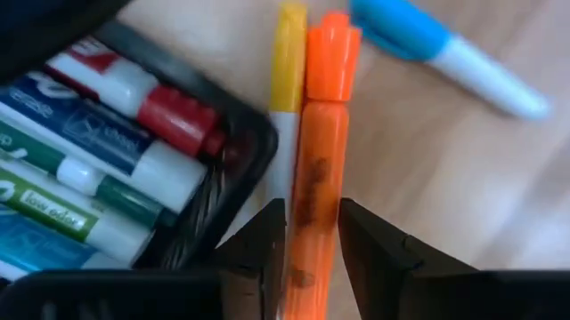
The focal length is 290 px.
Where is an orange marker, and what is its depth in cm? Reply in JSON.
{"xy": [318, 169], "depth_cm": 9.9}
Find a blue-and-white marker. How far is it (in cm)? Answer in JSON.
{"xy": [454, 49], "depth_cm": 10.2}
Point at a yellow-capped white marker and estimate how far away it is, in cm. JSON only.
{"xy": [287, 98], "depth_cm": 9.9}
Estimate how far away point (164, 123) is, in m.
0.095
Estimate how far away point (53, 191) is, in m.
0.097
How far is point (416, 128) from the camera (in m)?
0.120
